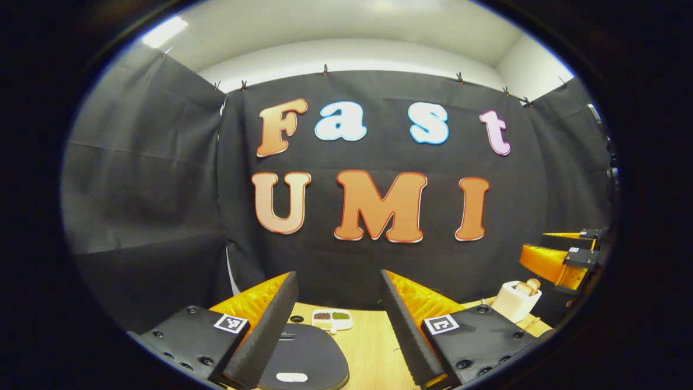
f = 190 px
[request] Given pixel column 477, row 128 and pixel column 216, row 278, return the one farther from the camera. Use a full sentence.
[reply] Of pixel column 477, row 128 and pixel column 216, row 278, the more remote from the camera is pixel column 216, row 278.
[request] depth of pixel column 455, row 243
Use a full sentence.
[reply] From the lens, pixel column 455, row 243 is about 63.0 centimeters away.
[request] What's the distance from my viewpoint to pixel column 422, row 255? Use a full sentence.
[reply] The depth of pixel column 422, row 255 is 66.5 centimeters.
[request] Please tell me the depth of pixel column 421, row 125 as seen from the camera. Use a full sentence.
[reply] The z-distance from the camera to pixel column 421, row 125 is 69.6 centimeters.
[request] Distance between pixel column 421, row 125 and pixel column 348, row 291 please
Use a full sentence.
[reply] distance from pixel column 421, row 125 to pixel column 348, row 291 is roughly 87.4 centimeters
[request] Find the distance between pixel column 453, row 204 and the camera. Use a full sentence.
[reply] The camera's distance to pixel column 453, row 204 comes out to 64.9 centimeters.
